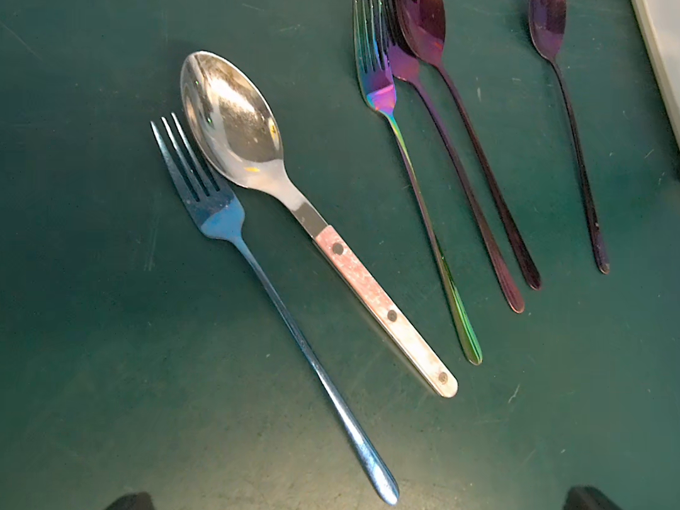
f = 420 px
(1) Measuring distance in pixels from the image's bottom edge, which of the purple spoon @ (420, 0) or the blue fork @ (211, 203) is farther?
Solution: the purple spoon
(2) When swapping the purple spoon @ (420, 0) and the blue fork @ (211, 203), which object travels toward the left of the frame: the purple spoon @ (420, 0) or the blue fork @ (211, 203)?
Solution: the purple spoon
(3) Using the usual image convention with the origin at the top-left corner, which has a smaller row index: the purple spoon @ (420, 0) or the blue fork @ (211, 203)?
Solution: the purple spoon
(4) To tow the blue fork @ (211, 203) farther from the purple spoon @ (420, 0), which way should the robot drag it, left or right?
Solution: left
